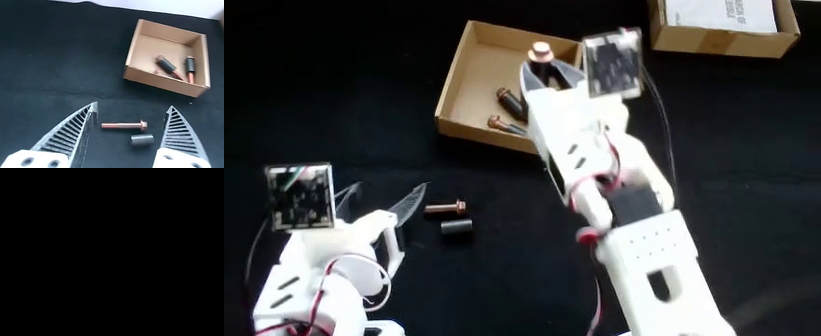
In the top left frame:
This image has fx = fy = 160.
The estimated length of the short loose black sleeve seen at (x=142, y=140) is 0.035 meters.
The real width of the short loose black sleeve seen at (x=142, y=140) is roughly 0.016 meters.
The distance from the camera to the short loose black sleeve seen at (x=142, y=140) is 0.241 meters.
